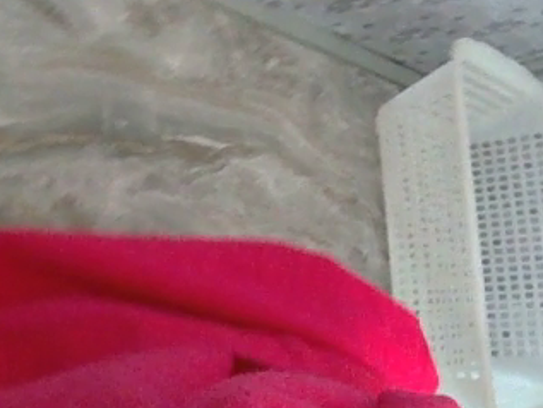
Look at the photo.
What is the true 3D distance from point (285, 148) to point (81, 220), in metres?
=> approx 0.218 m
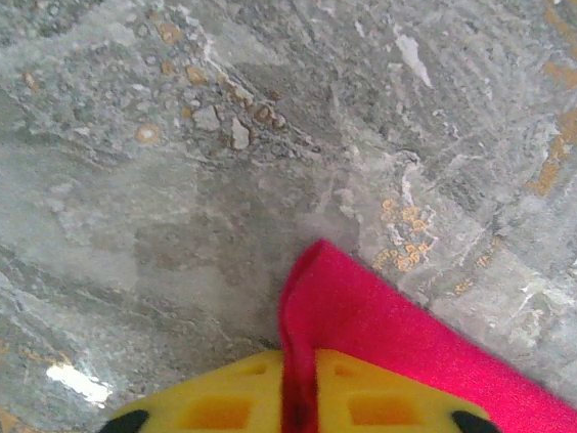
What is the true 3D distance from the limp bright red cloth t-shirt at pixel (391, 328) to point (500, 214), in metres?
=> approx 0.036 m
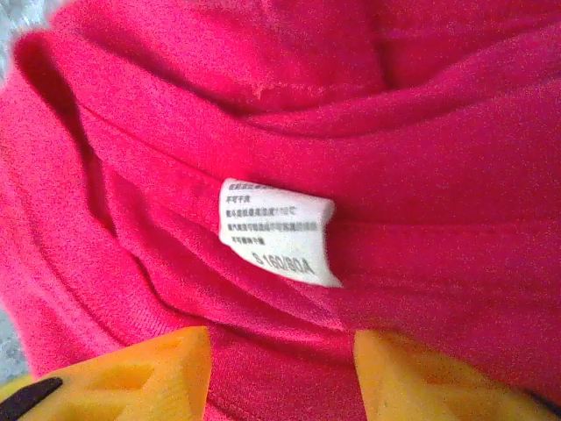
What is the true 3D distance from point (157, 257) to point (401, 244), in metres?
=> approx 0.079 m
